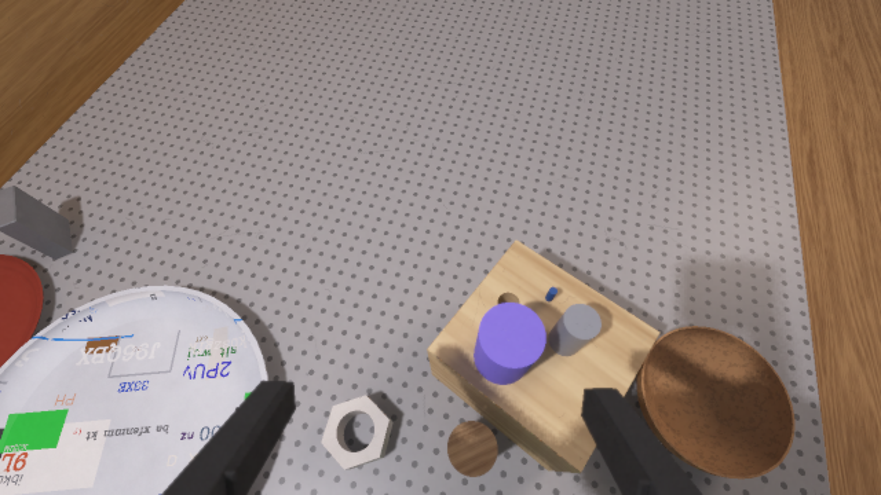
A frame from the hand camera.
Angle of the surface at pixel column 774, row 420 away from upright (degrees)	19
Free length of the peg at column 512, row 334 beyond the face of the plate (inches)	1.7
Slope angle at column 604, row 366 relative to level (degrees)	0
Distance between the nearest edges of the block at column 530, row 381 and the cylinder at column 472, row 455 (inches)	0.5
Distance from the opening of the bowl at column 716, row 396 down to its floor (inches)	1.3
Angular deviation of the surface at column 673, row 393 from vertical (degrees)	90
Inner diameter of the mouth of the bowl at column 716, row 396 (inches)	3.3
